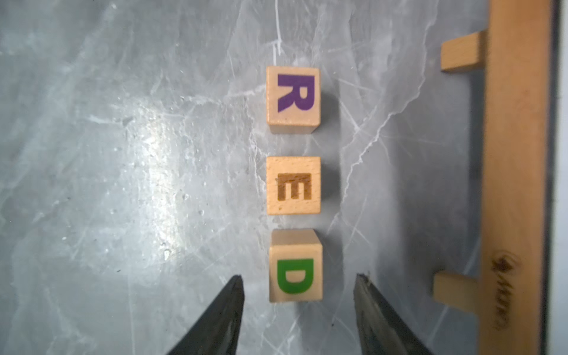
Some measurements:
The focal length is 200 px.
hand lateral shift for the wooden easel seen at 516,154	right by 4.1 inches
fingertips to the wooden easel seen at 516,154 along approach axis	1.0 inches
Own-frame vertical fingertip shift toward the wooden easel seen at 516,154	up
